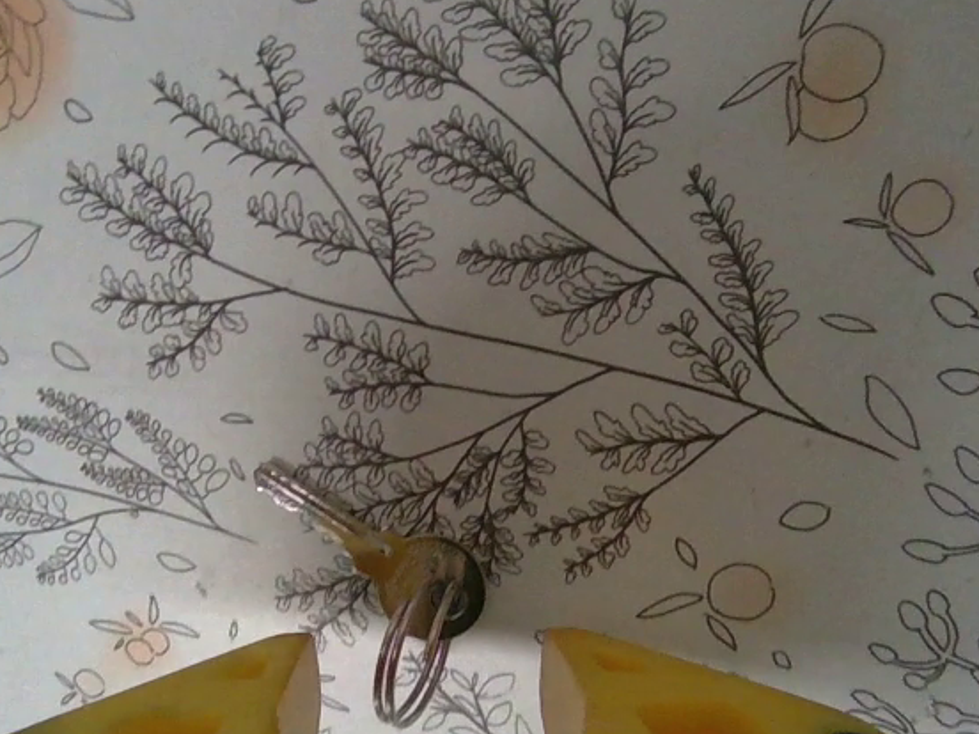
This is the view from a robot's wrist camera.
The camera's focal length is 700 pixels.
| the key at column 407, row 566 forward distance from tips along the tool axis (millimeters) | 15 |
